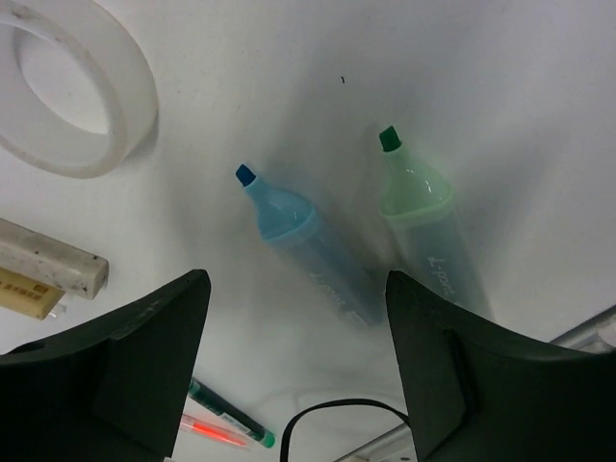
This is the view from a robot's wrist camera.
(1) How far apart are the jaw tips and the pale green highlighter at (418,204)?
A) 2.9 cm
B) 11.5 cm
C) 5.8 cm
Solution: C)
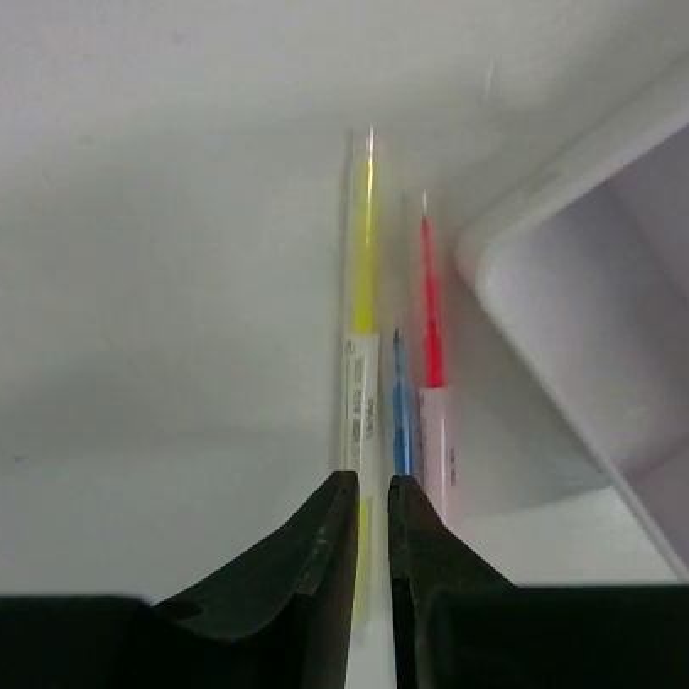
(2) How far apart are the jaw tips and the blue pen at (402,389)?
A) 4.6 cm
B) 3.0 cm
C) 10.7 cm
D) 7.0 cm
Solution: A)
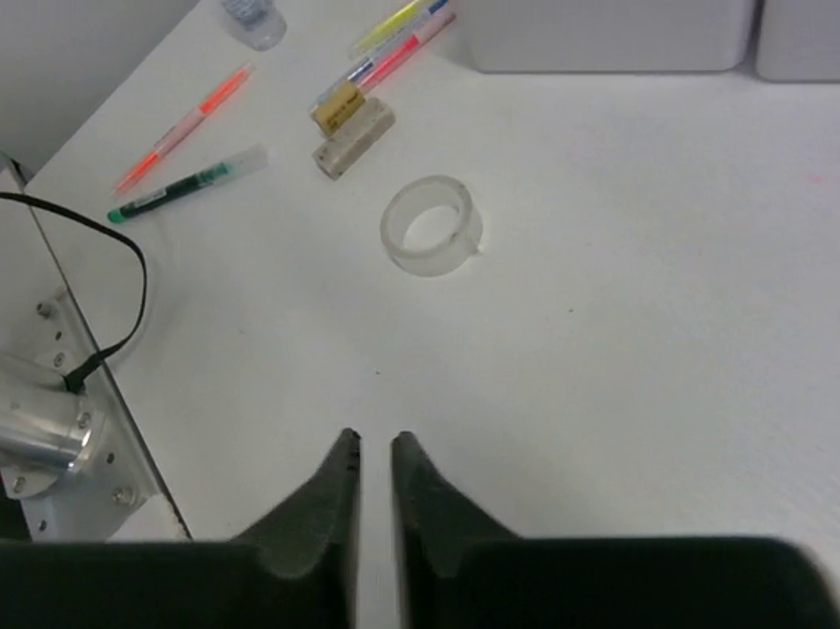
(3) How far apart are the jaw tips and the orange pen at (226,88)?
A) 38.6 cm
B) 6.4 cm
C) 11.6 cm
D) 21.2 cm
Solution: A)
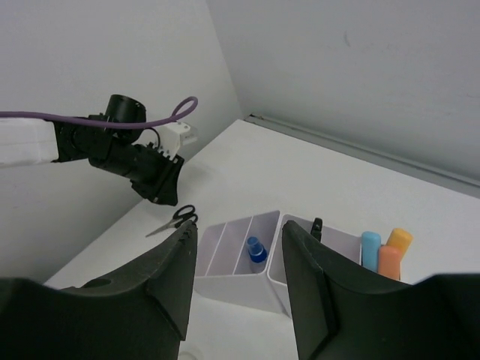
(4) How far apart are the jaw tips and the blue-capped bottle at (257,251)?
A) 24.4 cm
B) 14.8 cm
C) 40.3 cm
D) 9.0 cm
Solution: A)
